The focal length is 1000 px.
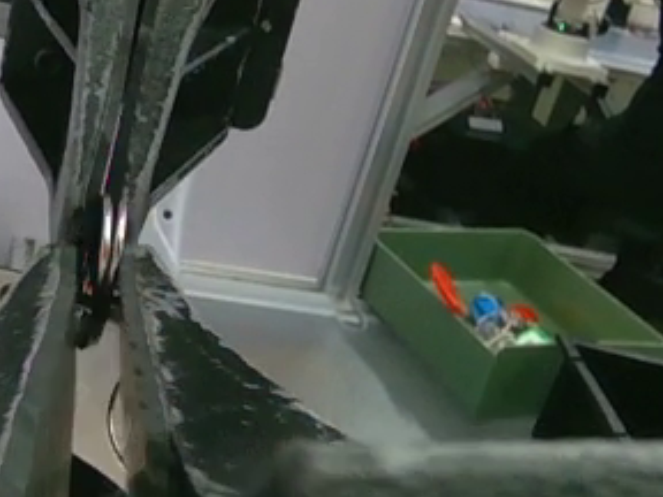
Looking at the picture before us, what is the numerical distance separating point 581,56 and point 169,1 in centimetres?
206.5

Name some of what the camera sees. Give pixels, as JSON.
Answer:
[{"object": "green bin", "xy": [486, 318]}]

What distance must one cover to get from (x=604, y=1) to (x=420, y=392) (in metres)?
1.590

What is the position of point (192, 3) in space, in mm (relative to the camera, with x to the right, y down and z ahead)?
(-23, -41, 164)

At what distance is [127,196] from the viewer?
15.4 cm

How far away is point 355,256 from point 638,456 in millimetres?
890

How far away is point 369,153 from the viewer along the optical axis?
0.891 metres

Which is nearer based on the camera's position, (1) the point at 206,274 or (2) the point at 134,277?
(2) the point at 134,277

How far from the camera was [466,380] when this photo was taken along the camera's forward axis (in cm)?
84.2

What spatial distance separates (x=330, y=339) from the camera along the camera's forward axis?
0.877 m

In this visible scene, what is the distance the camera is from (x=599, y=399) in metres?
0.747

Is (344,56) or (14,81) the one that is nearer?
(14,81)

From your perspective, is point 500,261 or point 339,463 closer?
point 339,463

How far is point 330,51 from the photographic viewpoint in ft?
2.756

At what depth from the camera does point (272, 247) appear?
2.993 ft

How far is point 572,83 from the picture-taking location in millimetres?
2279

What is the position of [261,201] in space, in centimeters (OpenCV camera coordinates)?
(-6.4, -4.2, 88.8)

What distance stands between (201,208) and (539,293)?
0.355 metres
